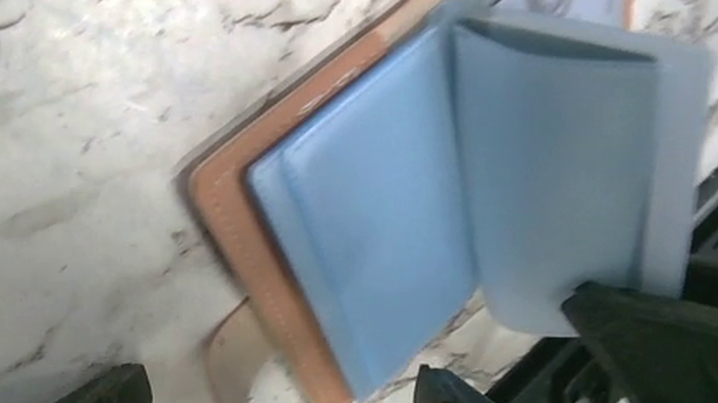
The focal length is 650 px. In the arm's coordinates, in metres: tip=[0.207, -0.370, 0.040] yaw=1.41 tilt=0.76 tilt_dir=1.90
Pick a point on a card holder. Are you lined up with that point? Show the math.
Card holder: pixel (513, 153)
Spot straight below the gripper: (220, 335)
Offset right in the image ~ 0.076 m
Offset up in the image ~ 0.039 m
Image right, in the arm's axes = (cos(yaw), sin(yaw)) = (cos(1.41), sin(1.41)) = (0.160, 0.987)
Image up, in the arm's axes = (-sin(yaw), cos(yaw)) = (-0.987, 0.160)
Move = offset right * image right + offset up * image up = 0.076 * (0.160, 0.987) + 0.039 * (-0.987, 0.160) = (-0.026, 0.081) m
Target = tip + move = (0.207, -0.370) + (-0.026, 0.081) = (0.181, -0.289) m
Length of the move = sqrt((-0.026)**2 + 0.081**2) = 0.085 m
Lined up (within 0.02 m)? 0.085 >= 0.02, so no
